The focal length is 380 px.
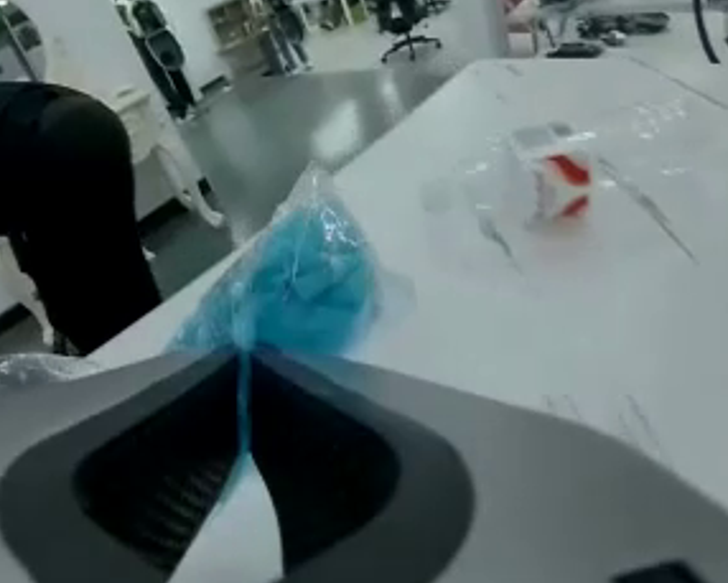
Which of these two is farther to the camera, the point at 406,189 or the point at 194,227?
the point at 194,227

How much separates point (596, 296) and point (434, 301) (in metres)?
0.10

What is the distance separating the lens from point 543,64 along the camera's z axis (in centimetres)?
48.3

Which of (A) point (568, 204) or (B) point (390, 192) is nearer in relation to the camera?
(A) point (568, 204)

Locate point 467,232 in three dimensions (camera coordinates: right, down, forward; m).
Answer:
(0.082, -0.043, 0.313)

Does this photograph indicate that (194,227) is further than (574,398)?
Yes

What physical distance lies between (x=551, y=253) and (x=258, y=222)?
5.373 feet

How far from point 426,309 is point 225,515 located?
173 mm

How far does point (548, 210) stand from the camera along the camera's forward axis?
275 mm

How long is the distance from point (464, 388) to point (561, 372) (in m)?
0.05

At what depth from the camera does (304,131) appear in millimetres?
2431

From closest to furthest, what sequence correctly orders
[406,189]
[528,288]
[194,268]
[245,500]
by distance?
[245,500]
[528,288]
[406,189]
[194,268]

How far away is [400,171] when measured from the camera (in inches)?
15.52

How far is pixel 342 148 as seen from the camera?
82.67 inches

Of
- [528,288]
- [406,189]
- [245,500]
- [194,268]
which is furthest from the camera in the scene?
[194,268]

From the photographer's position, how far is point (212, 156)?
8.278 feet

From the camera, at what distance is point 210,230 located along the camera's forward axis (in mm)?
1805

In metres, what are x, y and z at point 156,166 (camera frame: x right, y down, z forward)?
(-1.091, -0.623, 1.766)

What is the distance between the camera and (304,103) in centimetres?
284.6

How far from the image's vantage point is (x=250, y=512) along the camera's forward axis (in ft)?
0.66

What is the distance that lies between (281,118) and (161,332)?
279.0cm

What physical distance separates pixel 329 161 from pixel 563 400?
1.98 m

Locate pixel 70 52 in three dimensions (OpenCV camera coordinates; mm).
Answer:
(-1339, -1049, 1185)
